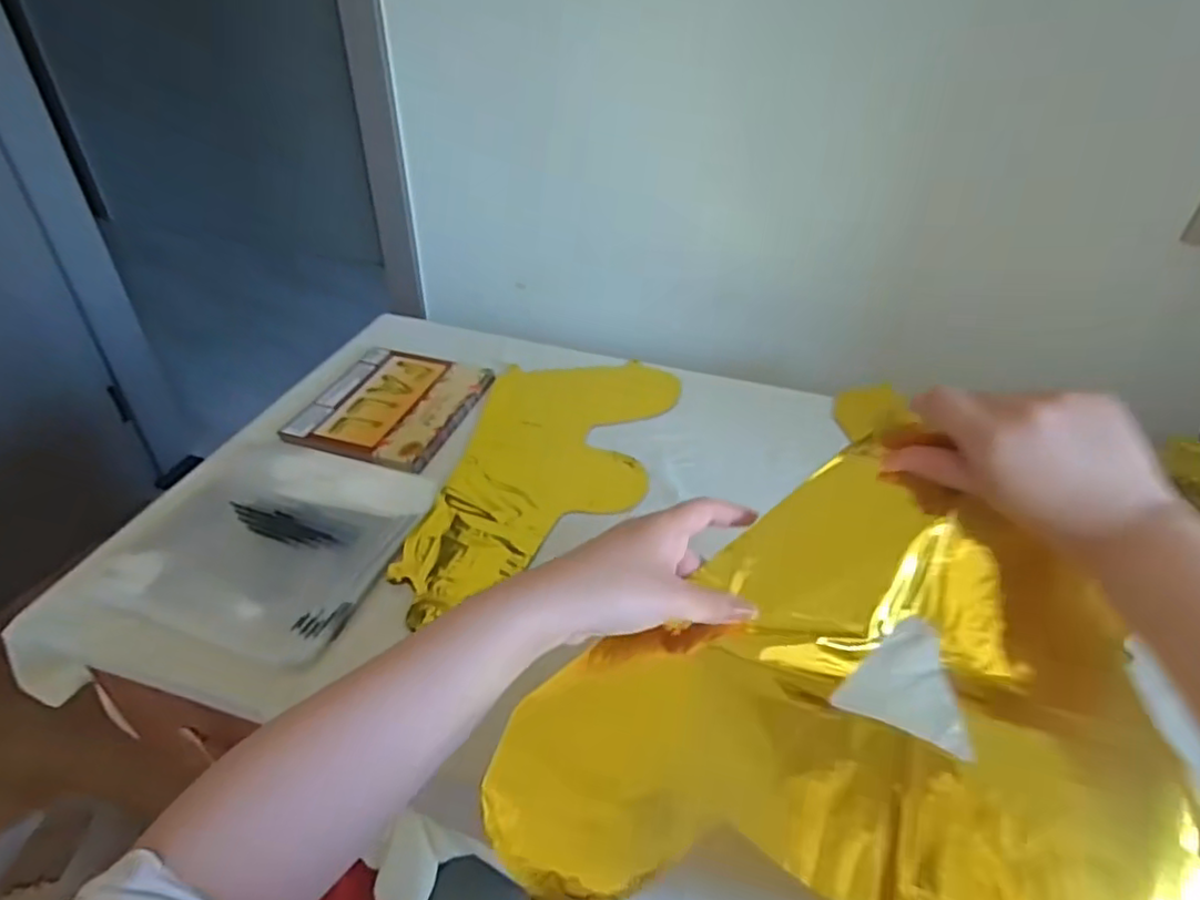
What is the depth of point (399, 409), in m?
0.789
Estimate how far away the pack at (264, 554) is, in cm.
62.3
